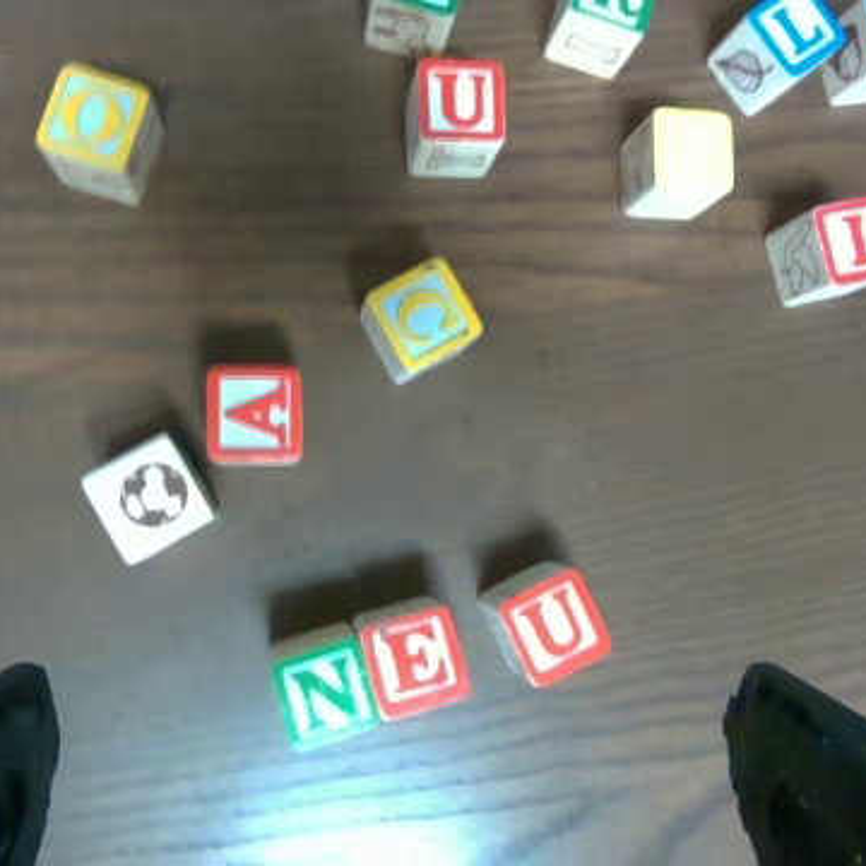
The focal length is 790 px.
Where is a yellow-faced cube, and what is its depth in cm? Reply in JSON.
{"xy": [419, 321], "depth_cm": 25.8}
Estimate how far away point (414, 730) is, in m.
0.277
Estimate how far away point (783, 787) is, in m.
0.080
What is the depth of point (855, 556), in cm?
30.4
